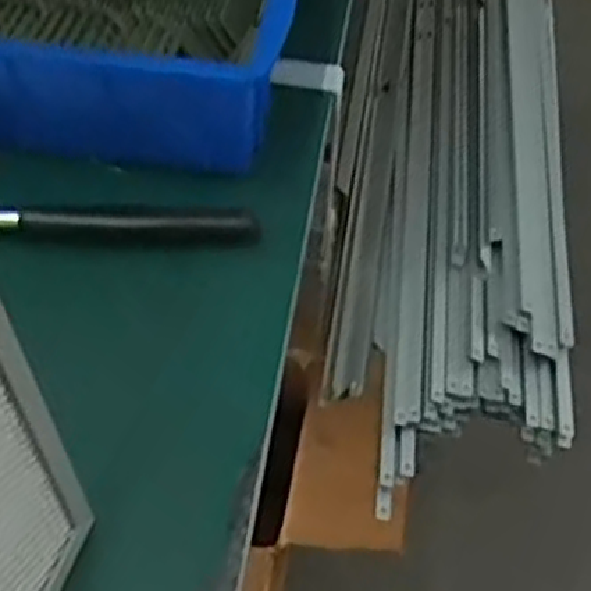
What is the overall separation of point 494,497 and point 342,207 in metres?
0.469

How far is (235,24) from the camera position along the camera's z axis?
632 millimetres

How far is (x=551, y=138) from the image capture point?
0.820 m

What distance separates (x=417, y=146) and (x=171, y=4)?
0.965 feet

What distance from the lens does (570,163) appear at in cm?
83.5

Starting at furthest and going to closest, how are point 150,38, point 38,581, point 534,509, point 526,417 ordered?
point 534,509, point 526,417, point 150,38, point 38,581

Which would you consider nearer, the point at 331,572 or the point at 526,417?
the point at 526,417

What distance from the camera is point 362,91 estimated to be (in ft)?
2.986

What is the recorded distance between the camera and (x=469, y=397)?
0.697 m

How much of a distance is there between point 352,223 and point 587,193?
0.695ft

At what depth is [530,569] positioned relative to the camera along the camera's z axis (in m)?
1.158

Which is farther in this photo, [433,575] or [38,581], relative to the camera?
[433,575]

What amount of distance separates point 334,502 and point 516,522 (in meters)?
0.224

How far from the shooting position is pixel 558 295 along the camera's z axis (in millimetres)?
718

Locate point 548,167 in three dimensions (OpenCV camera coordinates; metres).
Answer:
(0.206, -0.104, 0.814)

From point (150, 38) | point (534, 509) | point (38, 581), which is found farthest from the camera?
point (534, 509)

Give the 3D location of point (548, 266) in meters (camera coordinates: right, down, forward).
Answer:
(0.185, -0.022, 0.734)

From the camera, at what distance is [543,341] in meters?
0.698

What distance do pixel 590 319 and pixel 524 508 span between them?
263mm

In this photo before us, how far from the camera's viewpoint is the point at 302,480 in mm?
1073

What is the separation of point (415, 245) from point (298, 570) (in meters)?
0.604

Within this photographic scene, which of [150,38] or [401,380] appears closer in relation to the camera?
[150,38]

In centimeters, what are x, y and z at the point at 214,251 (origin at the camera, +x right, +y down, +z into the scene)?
(-4.5, -2.5, 56.5)
